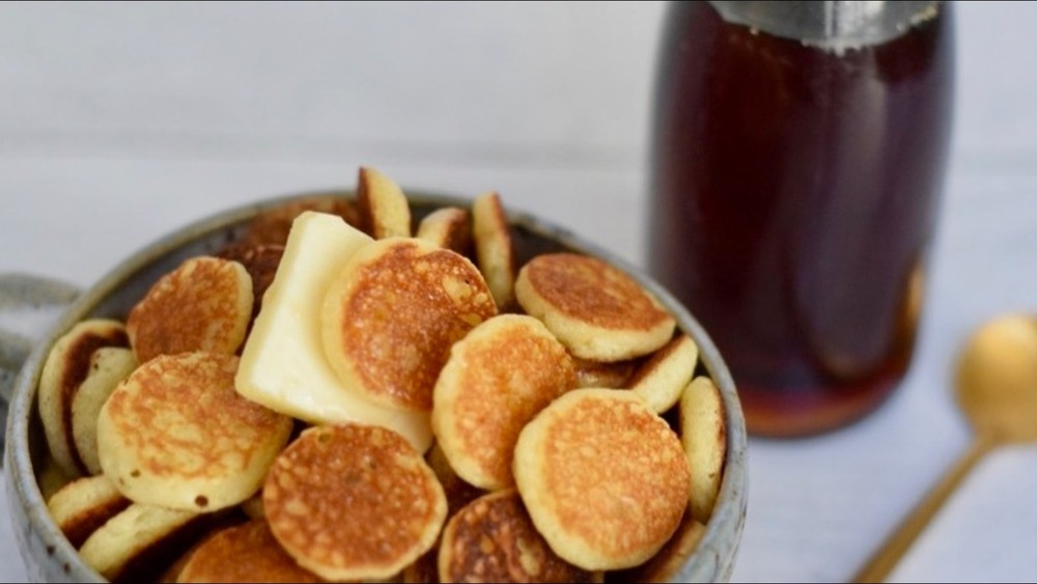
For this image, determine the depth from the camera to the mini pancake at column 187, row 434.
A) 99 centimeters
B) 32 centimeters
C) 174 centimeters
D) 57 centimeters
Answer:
B) 32 centimeters
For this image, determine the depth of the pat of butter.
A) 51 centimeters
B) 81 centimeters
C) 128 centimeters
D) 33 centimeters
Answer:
D) 33 centimeters
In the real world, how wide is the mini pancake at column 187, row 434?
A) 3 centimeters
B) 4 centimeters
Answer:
A) 3 centimeters
